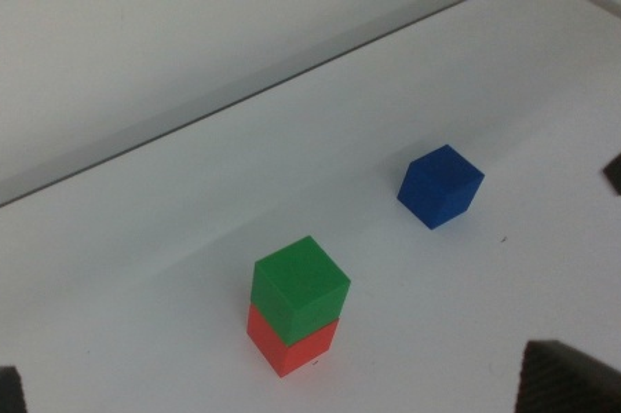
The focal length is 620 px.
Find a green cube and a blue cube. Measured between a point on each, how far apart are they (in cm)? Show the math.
Green cube: at (300, 282), depth ≈ 42.8 cm
Blue cube: at (444, 179), depth ≈ 58.3 cm
Difference across the image ≈ 17.2 cm
Depth difference = 58.3 - 42.8 = 15.5 cm
Total distance = √(difference across the image² + depth difference²) = √(17.2² + 15.5²) = 23.2 cm
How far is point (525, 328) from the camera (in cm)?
54.5
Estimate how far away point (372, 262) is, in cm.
58.5
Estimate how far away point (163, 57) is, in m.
0.674
